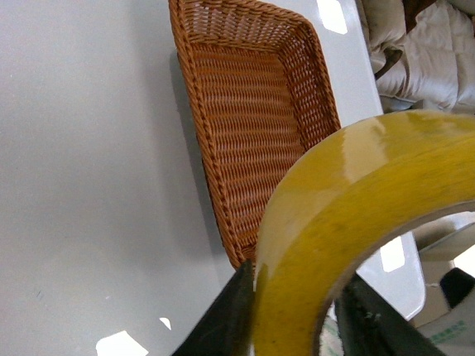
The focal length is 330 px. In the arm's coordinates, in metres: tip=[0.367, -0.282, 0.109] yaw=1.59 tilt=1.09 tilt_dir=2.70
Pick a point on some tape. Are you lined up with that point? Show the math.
Tape: pixel (347, 247)
Spot straight below the gripper: (67, 313)
Offset right in the picture ≈ -0.014 m, ignoring height (the point only appears right of the landing spot because of the viewpoint)
Offset up in the picture ≈ 0.000 m
Picture right, in the arm's axes = (cos(yaw), sin(yaw)) = (cos(1.59), sin(1.59)) = (-0.019, 1.000)
Picture up, in the arm's axes = (-sin(yaw), cos(yaw)) = (-1.000, -0.019)
Move = offset right * picture right + offset up * picture up = -0.014 * (-0.019, 1.000) + 0.000 * (-1.000, -0.019) = (0.000, -0.014) m
New position = tip + move = (0.367, -0.282) + (0.000, -0.014) = (0.367, -0.296) m
Length of the move = sqrt(0.000^2 + (-0.014)^2) = 0.014 m
Lined up (within 0.02 m)? 0.014 < 0.02, so yes
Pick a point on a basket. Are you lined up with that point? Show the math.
Basket: pixel (257, 115)
Spot straight below the gripper: (67, 313)
Offset right in the picture ≈ 0.172 m
Offset up in the picture ≈ 0.275 m
Picture right, in the arm's axes = (cos(yaw), sin(yaw)) = (cos(1.59), sin(1.59)) = (-0.019, 1.000)
Picture up, in the arm's axes = (-sin(yaw), cos(yaw)) = (-1.000, -0.019)
Move = offset right * picture right + offset up * picture up = 0.172 * (-0.019, 1.000) + 0.275 * (-1.000, -0.019) = (-0.278, 0.167) m
New position = tip + move = (0.367, -0.282) + (-0.278, 0.167) = (0.089, -0.115) m
Length of the move = sqrt((-0.278)^2 + 0.167^2) = 0.324 m
Lined up (within 0.02 m)? 0.324 >= 0.02, so no
